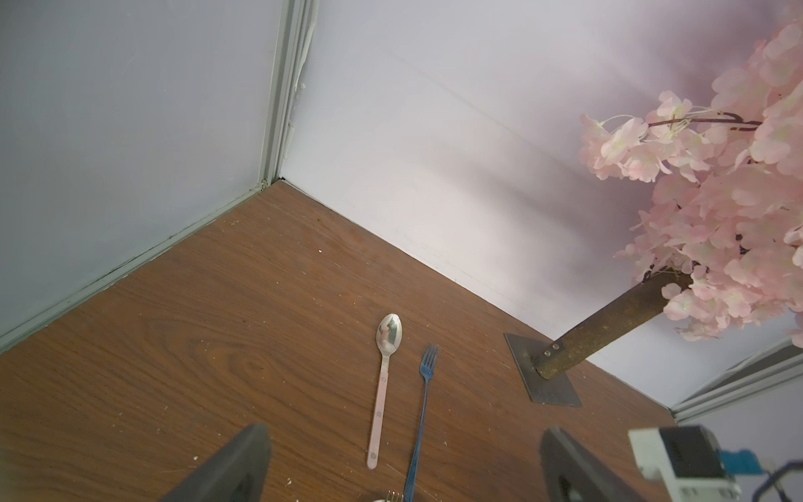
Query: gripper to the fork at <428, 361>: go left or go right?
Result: right
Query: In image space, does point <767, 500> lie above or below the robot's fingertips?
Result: below
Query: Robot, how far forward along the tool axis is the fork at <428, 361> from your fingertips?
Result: 30.1 cm
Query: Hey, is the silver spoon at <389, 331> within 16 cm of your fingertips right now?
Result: no
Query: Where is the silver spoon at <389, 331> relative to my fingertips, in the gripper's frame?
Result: 2.0 cm to the left, 19.3 cm down, 29.8 cm forward
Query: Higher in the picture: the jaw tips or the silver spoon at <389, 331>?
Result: the silver spoon at <389, 331>
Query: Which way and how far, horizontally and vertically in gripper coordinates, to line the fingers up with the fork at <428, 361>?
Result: 4.4 cm to the right, 25.4 cm down
